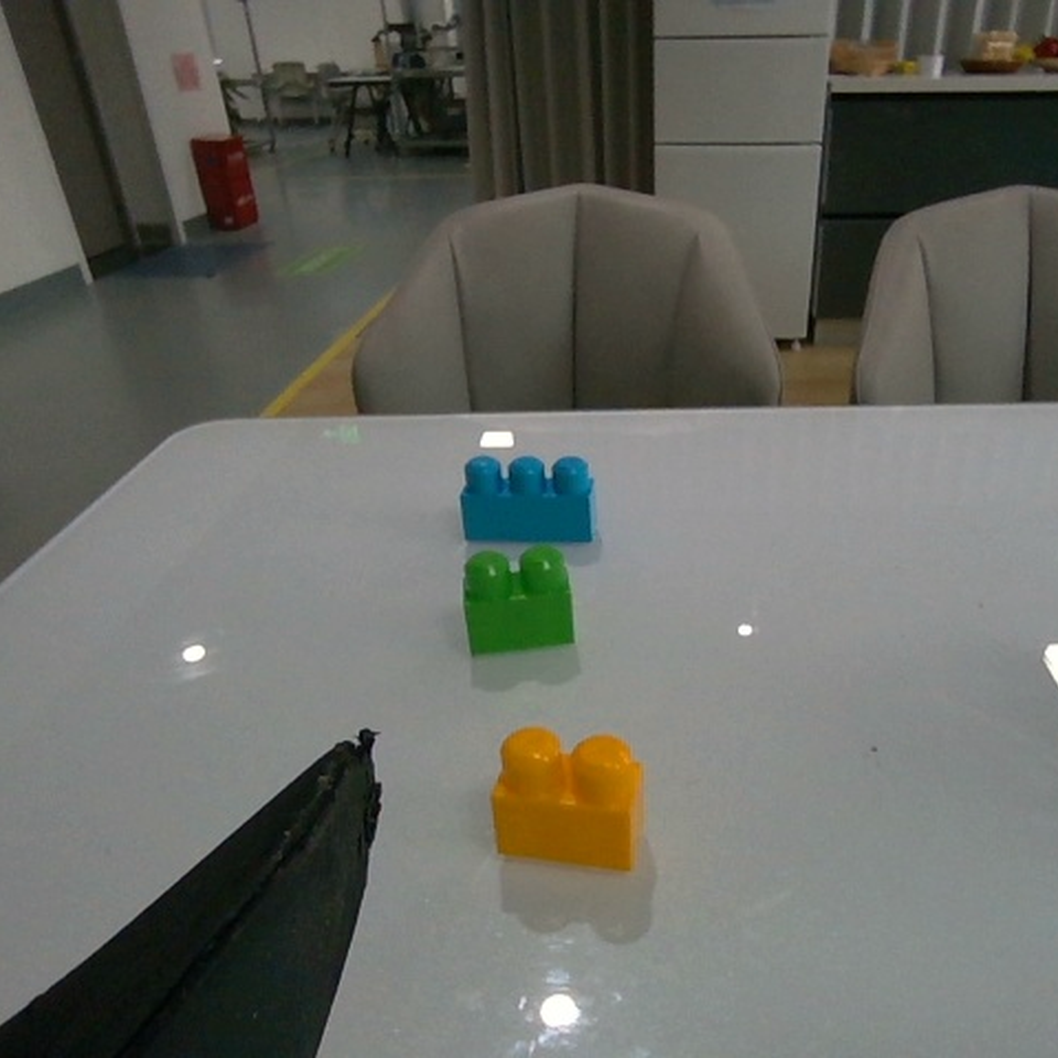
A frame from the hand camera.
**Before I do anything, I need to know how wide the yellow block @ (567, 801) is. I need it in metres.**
0.066 metres

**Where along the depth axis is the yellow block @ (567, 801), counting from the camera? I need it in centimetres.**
38.2 centimetres

